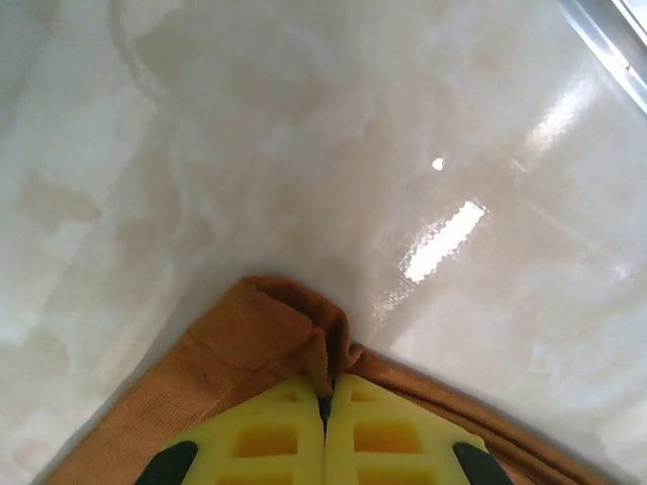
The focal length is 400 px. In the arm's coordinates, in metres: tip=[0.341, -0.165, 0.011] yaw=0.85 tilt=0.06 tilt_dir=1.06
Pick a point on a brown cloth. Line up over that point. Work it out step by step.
Brown cloth: pixel (273, 330)
Going straight down, the gripper lands at: (325, 383)
Offset right in the image ≈ -0.012 m
Offset up in the image ≈ 0.019 m
Image right, in the arm's axes = (cos(yaw), sin(yaw)) = (cos(0.85), sin(0.85)) = (0.660, 0.751)
Image up, in the arm's axes = (-sin(yaw), cos(yaw)) = (-0.751, 0.660)
Move = offset right * image right + offset up * image up = -0.012 * (0.660, 0.751) + 0.019 * (-0.751, 0.660) = (-0.022, 0.004) m
Goal = tip + move = (0.341, -0.165) + (-0.022, 0.004) = (0.319, -0.161) m
Distance to move = sqrt((-0.022)^2 + 0.004^2) = 0.022 m
Lined up before moving (within 0.02 m)? 0.022 >= 0.02, so no
